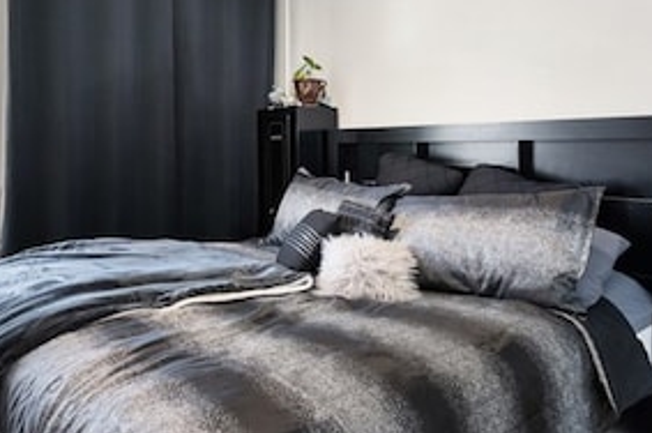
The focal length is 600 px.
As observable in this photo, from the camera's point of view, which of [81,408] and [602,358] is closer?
[81,408]

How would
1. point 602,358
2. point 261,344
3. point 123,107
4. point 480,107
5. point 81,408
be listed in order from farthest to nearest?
point 123,107 > point 480,107 > point 602,358 > point 261,344 > point 81,408

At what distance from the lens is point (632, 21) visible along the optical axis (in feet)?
7.87

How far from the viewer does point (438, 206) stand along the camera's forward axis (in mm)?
2304

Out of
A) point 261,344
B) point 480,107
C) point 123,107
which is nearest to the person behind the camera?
point 261,344

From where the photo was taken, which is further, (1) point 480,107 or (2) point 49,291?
(1) point 480,107

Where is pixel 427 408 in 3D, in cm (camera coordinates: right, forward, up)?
(22, 135, -41)

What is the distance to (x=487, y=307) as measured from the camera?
189 cm

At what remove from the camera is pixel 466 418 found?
55.6 inches

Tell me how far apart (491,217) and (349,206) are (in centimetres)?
64

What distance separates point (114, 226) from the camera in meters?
3.68

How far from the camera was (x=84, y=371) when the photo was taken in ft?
4.56

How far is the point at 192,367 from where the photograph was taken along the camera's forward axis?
53.5 inches

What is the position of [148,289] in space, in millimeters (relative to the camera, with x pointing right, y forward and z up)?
(-558, 1893, -216)

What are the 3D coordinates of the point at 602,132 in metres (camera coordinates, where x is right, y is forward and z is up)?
(1.14, 2.47, 0.36)

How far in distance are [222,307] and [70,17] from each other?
247cm

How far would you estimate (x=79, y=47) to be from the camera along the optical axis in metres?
3.48

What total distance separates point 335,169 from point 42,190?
1761mm

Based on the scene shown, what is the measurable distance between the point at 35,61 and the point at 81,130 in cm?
47

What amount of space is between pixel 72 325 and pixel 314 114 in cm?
244

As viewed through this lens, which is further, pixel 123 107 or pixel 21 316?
pixel 123 107

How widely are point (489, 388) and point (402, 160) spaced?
1796mm

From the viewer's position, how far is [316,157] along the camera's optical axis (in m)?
3.87
